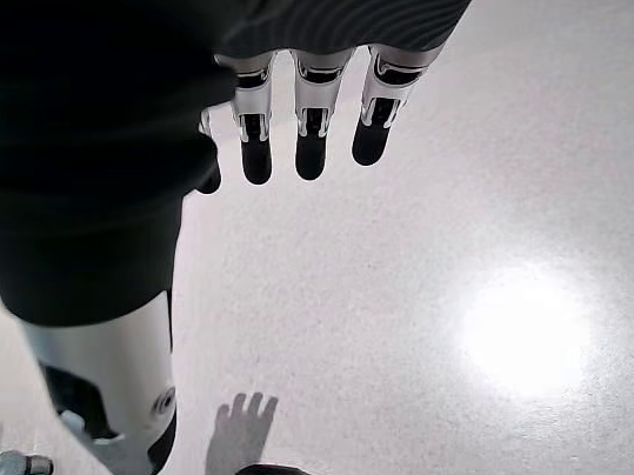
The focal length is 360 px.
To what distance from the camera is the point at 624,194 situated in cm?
56.1

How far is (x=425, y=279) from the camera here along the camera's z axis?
1.815 ft

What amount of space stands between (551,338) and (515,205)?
198 mm

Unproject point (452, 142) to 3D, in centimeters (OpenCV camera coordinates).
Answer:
(22.5, -15.8, 63.7)

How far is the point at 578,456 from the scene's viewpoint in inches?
17.38

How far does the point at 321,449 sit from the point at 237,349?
0.620 feet

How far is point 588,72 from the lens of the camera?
2.102ft

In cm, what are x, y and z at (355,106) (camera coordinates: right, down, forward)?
(7.2, -24.8, 71.0)

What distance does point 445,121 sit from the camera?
0.66 m

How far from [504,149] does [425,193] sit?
142 mm

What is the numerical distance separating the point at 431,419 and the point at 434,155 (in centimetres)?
40.9

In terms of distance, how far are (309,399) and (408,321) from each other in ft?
0.59

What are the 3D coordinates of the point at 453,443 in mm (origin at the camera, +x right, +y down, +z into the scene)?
(173, 265, 465)

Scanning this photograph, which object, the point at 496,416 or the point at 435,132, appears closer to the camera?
the point at 496,416

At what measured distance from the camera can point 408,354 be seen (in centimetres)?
51.4

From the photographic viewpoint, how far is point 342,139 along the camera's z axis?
68.6cm

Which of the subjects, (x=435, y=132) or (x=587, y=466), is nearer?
(x=587, y=466)

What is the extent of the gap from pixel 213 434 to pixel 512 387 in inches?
16.44

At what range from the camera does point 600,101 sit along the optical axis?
618 millimetres

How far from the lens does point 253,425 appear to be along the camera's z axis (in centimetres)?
50.4
